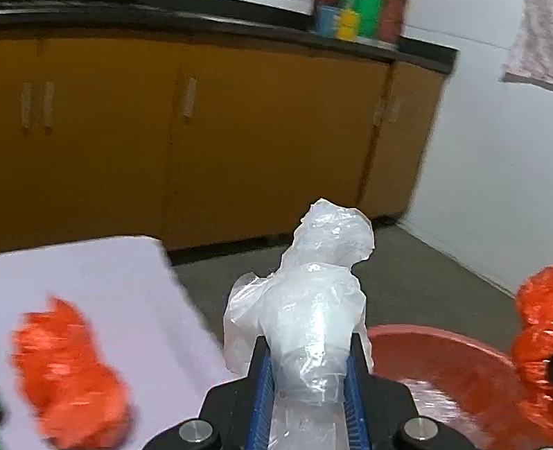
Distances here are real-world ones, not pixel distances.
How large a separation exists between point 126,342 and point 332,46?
118.0 cm

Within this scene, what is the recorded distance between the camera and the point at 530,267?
143.4cm

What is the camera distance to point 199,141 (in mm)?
1180

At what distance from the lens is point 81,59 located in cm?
88.9

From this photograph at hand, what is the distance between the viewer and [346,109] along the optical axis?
142.4cm

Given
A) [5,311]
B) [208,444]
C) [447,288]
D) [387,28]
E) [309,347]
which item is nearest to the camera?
[208,444]

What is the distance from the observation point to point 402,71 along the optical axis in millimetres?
1479

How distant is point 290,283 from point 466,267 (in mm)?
1747

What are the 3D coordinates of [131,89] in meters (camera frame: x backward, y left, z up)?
(-0.999, 0.370, 0.343)

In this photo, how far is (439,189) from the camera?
1.755m

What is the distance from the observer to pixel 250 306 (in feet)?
0.438

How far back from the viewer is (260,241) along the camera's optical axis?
156.2 cm

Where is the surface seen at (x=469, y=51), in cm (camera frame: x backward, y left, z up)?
(-153.9, -78.6, 73.0)

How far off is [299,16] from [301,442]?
1.930m

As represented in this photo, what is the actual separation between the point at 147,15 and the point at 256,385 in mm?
1035

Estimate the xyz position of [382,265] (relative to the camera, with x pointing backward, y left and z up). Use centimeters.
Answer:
(-158.2, -40.0, -15.4)

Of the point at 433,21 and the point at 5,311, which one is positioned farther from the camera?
the point at 433,21

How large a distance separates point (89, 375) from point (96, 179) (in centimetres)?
91.9

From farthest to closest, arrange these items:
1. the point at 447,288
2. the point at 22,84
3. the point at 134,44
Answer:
the point at 447,288, the point at 134,44, the point at 22,84

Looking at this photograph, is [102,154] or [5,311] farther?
[102,154]

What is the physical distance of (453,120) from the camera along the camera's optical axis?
65.07 inches

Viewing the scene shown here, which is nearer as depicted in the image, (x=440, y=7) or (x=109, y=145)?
(x=109, y=145)

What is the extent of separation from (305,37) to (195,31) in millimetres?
352
